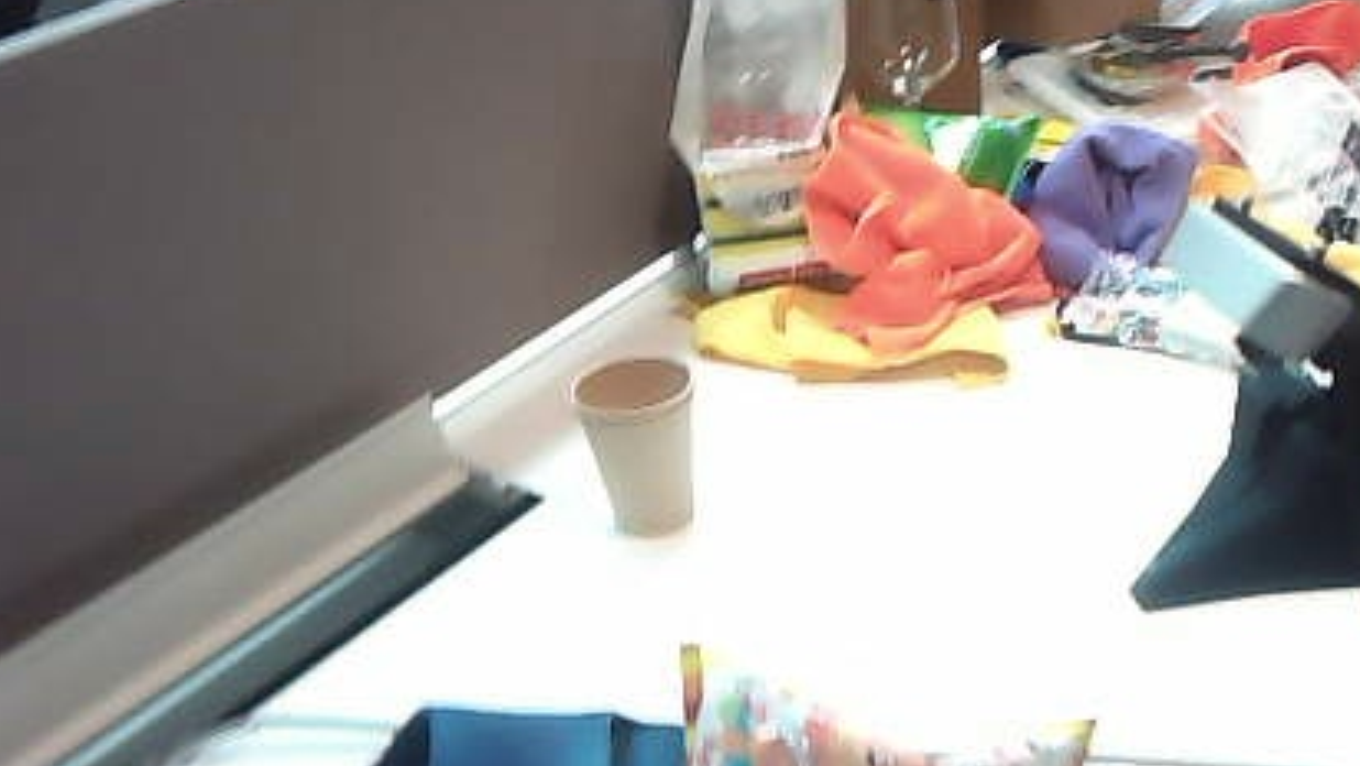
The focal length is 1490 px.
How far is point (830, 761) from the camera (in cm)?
61.2
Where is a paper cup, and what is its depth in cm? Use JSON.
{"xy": [628, 407], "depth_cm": 93.7}
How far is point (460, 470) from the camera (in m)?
1.047
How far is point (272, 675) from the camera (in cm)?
88.2
